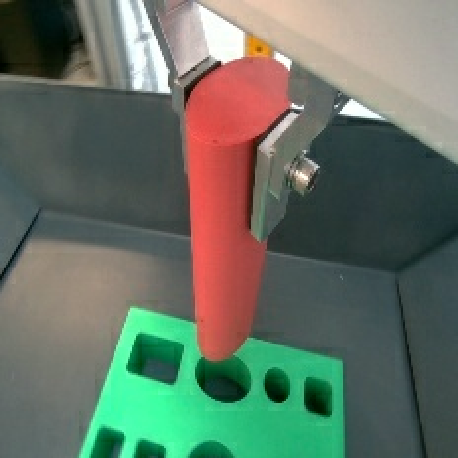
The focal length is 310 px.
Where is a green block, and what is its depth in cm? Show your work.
Location: (275, 413)
Endpoints: (97, 406), (342, 406)
Apparent size = 342 − 97 = 245 px
Physical size ≈ 23.2 cm
Depth = focal length × physical size ÷ apparent size = 310 × 23.2 ÷ 245 = 29.4 cm
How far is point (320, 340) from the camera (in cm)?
37.4
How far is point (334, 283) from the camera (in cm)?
41.4
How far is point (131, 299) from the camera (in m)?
0.405
